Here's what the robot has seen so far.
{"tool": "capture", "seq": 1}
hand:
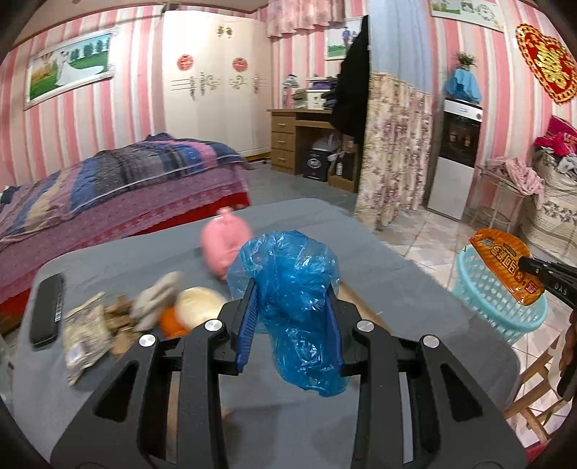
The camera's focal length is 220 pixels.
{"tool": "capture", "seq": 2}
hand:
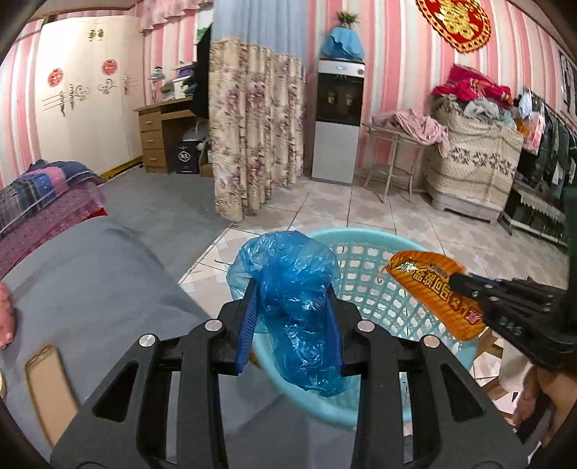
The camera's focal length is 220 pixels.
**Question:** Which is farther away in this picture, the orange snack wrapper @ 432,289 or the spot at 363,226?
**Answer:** the spot at 363,226

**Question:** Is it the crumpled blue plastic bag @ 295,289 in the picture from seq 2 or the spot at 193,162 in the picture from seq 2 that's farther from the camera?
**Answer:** the spot at 193,162 in the picture from seq 2

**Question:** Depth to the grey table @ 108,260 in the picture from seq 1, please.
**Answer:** 12.3 inches

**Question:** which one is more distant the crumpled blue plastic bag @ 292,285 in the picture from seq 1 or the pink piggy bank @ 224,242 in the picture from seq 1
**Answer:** the pink piggy bank

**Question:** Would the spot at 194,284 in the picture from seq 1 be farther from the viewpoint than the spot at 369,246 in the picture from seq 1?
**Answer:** no

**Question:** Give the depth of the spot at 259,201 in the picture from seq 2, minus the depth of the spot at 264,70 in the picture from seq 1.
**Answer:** -49.2 inches

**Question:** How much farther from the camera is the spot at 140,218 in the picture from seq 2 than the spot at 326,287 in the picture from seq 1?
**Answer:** 45.3 inches

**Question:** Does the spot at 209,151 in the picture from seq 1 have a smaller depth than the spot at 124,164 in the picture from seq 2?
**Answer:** yes

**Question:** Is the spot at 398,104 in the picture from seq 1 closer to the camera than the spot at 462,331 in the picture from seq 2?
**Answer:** no

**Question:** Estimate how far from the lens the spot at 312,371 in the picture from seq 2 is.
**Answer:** 3.7 inches

